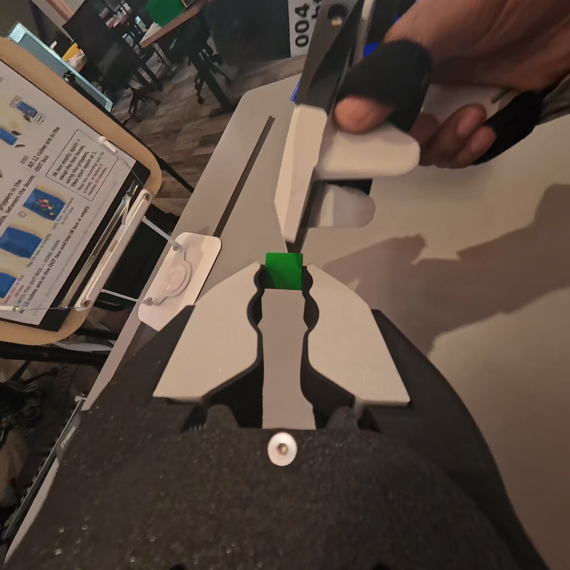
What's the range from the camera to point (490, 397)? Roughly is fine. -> 23 centimeters.
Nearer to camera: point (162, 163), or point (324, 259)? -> Point (324, 259).
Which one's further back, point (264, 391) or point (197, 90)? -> Point (197, 90).
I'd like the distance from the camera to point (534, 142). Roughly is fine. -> 30 centimeters.
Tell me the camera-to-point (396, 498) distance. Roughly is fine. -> 4 centimeters.
